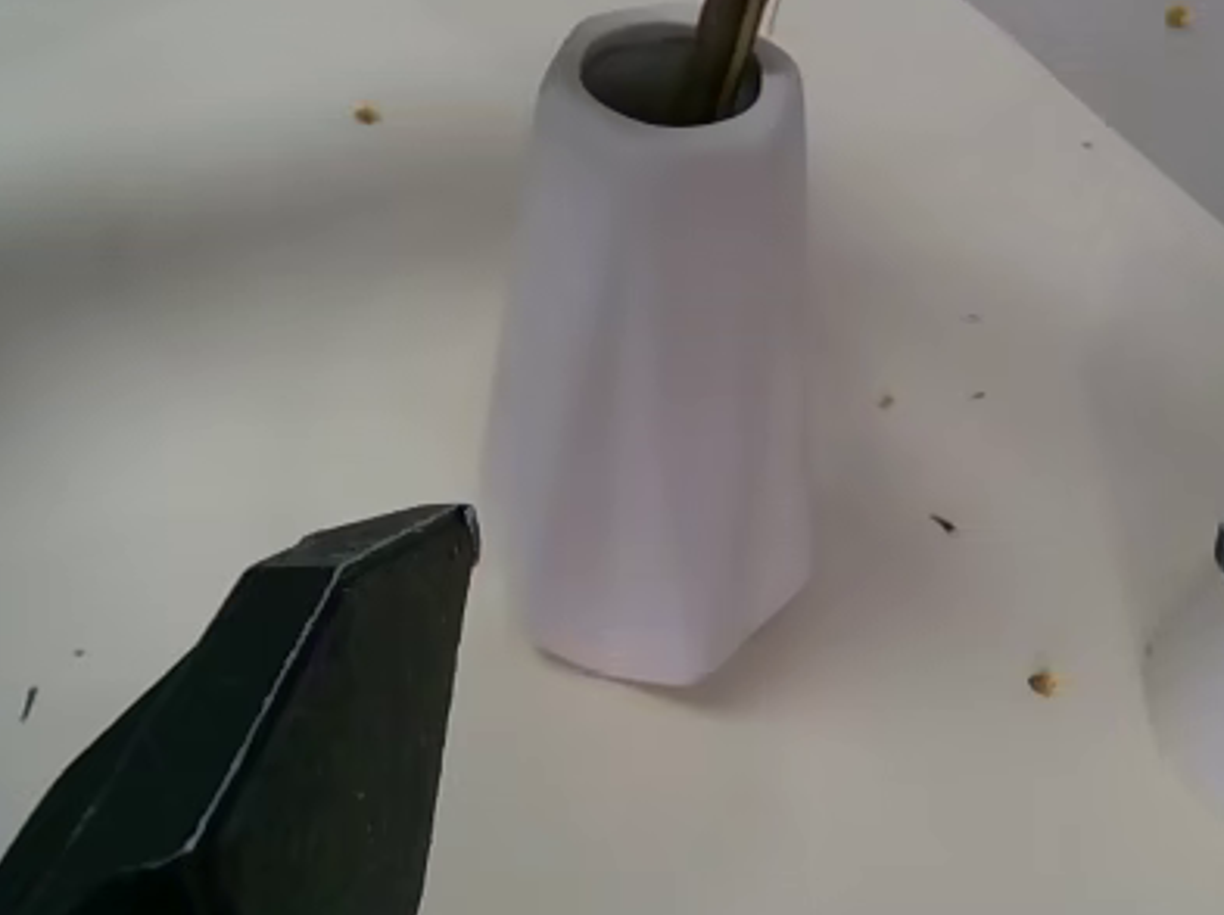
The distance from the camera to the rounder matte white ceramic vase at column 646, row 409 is 23.3 cm.
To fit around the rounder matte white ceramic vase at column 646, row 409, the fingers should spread 5.8 cm.
